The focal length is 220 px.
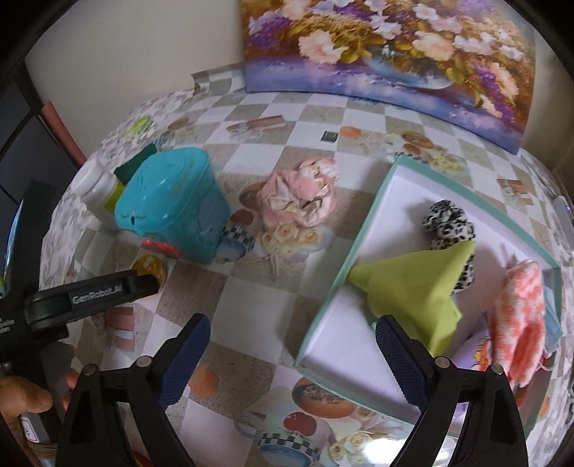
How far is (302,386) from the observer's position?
0.500ft

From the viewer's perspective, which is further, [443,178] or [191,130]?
[191,130]

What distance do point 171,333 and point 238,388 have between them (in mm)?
83

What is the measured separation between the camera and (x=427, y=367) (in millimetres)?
64

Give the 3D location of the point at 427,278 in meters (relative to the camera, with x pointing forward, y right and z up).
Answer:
(0.124, 0.089, -0.017)

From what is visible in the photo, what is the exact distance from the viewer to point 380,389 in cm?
14.1

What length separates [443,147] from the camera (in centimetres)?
24.9

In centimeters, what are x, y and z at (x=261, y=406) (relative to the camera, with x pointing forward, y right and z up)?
(14.7, -2.4, -12.4)

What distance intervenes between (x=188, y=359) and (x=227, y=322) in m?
0.102

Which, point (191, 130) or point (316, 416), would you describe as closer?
point (316, 416)

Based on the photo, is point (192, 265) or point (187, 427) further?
point (192, 265)

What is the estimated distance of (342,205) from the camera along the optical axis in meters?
0.219

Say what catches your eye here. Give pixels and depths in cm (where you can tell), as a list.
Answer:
- orange fuzzy cloth [520, 317]
- green cloth [413, 287]: 12.4 cm
- pink cloth [299, 194]: 19.9 cm
- spotted scrunchie [448, 224]: 15.4 cm
- white tray [345, 345]: 16.1 cm

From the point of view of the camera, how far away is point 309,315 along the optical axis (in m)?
0.177

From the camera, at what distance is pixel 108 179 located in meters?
0.191

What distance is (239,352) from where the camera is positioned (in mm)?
169

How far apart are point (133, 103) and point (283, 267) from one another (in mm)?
869

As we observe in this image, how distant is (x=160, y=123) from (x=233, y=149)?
277mm
